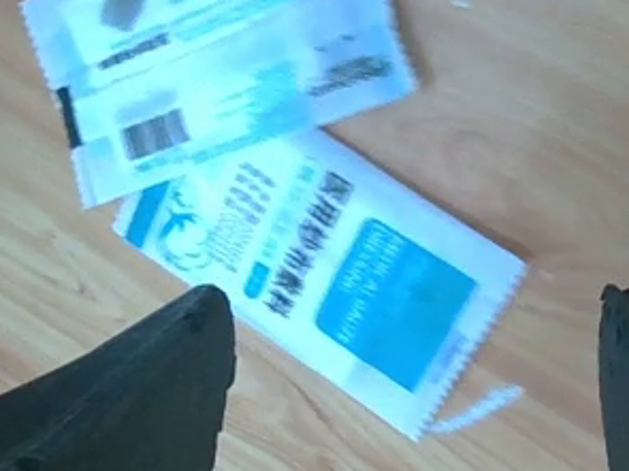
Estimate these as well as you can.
In this image, which is closer: pixel <18, 350> or pixel <615, 320>?
pixel <615, 320>
Depth of pixel <288, 435> from the viewer?
around 25.8cm
Say which is more distant from the camera: pixel <608, 75> or pixel <178, 429>.
pixel <608, 75>
Quick one: depth of pixel <184, 448>?
around 12.6cm
